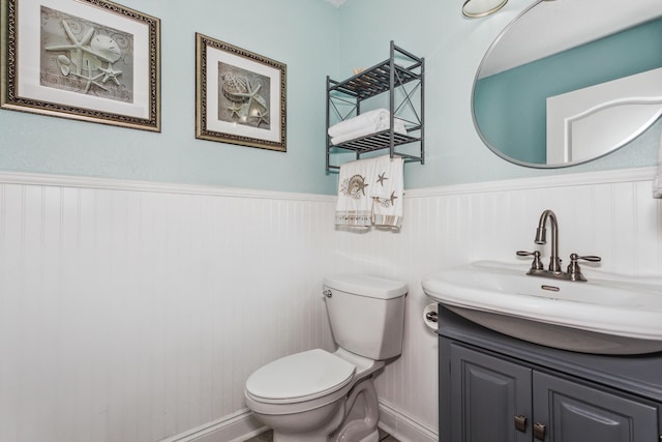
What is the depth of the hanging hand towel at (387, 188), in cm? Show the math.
Edges: (386, 155), (386, 228)
Physical size ≈ 35.0 cm
Size in the image = 228 - 155 = 73 px
Focal length ≈ 330 px
Distance = focal length * physical size / size in the image = 330 * 35.0 / 73 = 158.2 cm
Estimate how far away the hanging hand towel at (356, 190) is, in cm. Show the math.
Edges: (356, 160), (353, 229)
Physical size ≈ 36.6 cm
Size in the image = sqrt((356 - 353)^2 + (229 - 160)^2) = 69 px
Distance = focal length * physical size / size in the image = 330 * 36.6 / 69 = 175.0 cm
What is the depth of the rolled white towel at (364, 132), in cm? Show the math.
Edges: (330, 138), (405, 127)
Physical size ≈ 35.0 cm
Size in the image = sqrt((405 - 330)^2 + (138 - 127)^2) = 76 px
Distance = focal length * physical size / size in the image = 330 * 35.0 / 76 = 152.0 cm
